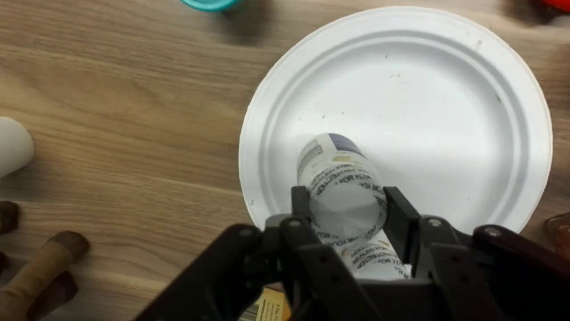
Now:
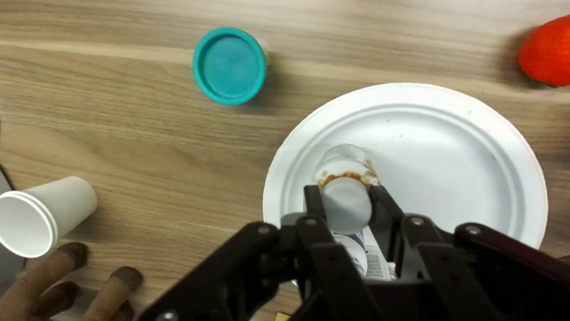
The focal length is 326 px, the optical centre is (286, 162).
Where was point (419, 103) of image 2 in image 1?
[425, 30]
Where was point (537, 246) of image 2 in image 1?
[538, 200]
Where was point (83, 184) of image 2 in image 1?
[16, 127]
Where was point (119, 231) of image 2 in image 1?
[61, 187]
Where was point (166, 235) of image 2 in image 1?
[120, 192]
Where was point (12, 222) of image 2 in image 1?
out of view
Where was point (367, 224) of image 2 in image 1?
moved
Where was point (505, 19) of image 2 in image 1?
out of view
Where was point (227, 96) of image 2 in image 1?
[203, 1]
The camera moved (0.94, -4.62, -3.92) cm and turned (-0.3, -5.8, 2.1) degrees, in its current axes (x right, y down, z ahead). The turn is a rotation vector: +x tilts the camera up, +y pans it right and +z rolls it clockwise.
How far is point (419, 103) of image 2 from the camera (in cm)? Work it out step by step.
Match in image 1: (425, 30)
Lens distortion: small
Without the rotation = (425, 30) rotated by (0.3, 5.8, -2.1) degrees = (461, 15)
Shift in y = 15 - 103 = -88 px
Pixels from centre = 15 - 162 = -147 px
Depth = (focal length · move down - pixels from centre · move ahead) / shift = (326 · (-4.62) - (-147) · (-3.92)) / (-88) = (-1506.12 - 576.24) / (-88) = -2082.36 / (-88) = 23.7 cm
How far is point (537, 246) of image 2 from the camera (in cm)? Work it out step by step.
Match in image 1: (538, 200)
Lens distortion: small
Without the rotation = (538, 200) rotated by (0.3, 5.8, -2.1) degrees = (597, 191)
Shift in x = 597 - 537 = 60 px
Pixels from centre = 597 - 286 = 311 px
Depth = (focal length · move right - pixels from centre · move ahead) / shift = (326 · 0.94 - 311 · (-3.92)) / 60 = (306.44 - (-1219.12)) / 60 = 1525.56 / 60 = 25.4 cm
